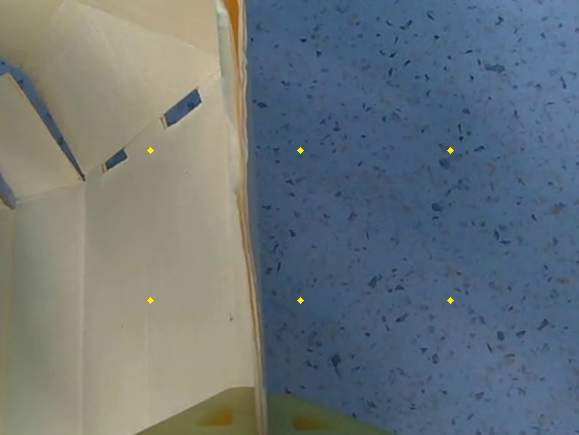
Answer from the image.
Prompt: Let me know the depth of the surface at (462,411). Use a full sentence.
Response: The range from the camera to the surface at (462,411) is 19.8 cm.

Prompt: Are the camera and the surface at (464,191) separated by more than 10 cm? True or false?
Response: True

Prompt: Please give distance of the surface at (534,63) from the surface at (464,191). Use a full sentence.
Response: The vector from the surface at (534,63) to the surface at (464,191) has a length of 6.0 cm.

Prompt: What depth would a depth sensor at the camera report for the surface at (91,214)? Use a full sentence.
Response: In this image, the depth of the surface at (91,214) is roughly 18.6 cm.

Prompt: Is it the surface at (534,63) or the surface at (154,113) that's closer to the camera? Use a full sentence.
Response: In the depth comparison of the surface at (534,63) and the surface at (154,113), the closer one is the surface at (154,113).

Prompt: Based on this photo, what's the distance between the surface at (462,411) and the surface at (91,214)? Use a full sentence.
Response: The segment joining the surface at (462,411) and the surface at (91,214) has a length of 14.5 cm.

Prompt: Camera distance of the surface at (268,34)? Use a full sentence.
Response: Seen from the camera, the surface at (268,34) lies at a depth of 22.8 cm.

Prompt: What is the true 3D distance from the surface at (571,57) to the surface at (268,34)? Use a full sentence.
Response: In the real scene, the surface at (571,57) and the surface at (268,34) are separated by 11.9 cm, point to point.

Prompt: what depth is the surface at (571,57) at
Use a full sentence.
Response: The surface at (571,57) has a depth from the camera of 22.3 cm.

